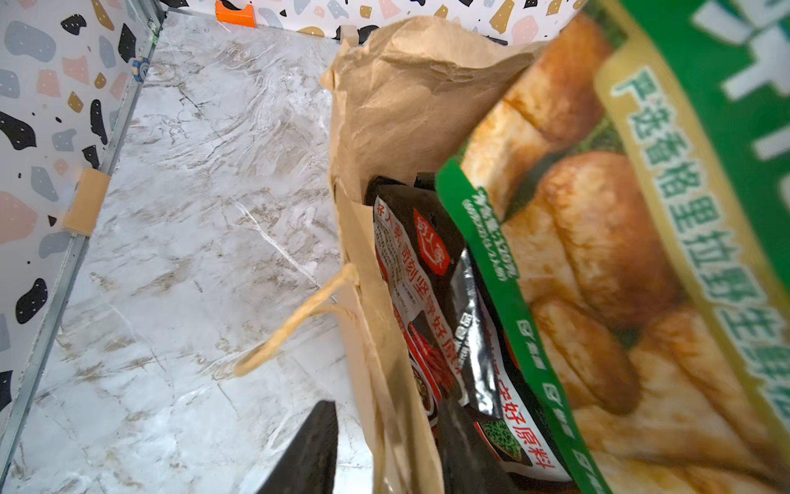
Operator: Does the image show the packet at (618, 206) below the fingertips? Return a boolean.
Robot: False.
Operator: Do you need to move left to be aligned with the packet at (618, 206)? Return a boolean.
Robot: false
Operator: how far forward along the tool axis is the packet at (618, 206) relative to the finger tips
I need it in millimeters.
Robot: About 8 mm along the axis.
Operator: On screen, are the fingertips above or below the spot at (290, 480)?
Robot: In the picture, the fingertips are above the spot at (290, 480).
